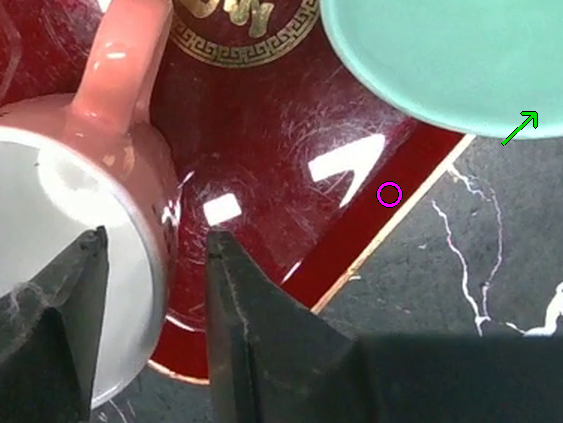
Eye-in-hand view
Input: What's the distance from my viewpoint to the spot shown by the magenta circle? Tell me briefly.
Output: The depth is 20.8 cm.
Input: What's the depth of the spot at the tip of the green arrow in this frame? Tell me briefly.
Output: About 16.1 cm from the camera.
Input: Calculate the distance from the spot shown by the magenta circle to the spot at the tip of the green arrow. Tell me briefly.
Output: About 5.7 cm.
